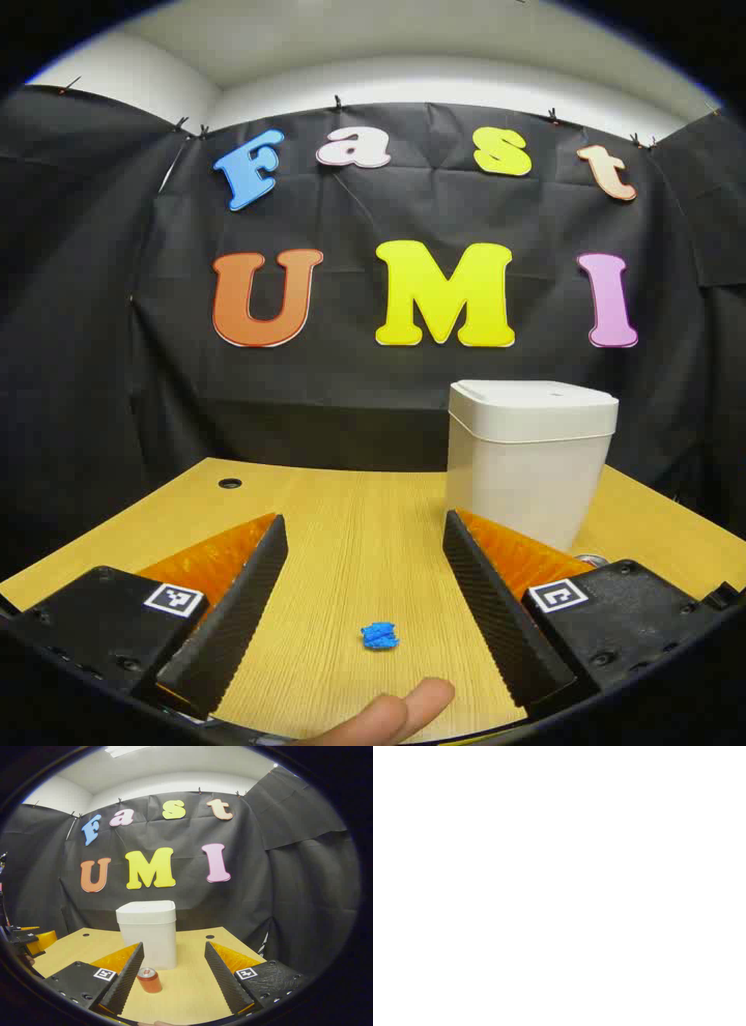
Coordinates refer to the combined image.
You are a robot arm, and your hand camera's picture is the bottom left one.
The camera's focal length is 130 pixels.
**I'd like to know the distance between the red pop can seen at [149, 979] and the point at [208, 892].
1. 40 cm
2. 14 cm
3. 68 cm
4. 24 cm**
3

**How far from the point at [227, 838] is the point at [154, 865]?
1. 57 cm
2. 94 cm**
1

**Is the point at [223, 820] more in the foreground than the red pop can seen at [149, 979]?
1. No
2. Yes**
1

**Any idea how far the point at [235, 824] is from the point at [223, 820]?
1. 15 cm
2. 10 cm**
2

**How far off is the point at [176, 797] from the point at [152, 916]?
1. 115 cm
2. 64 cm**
1

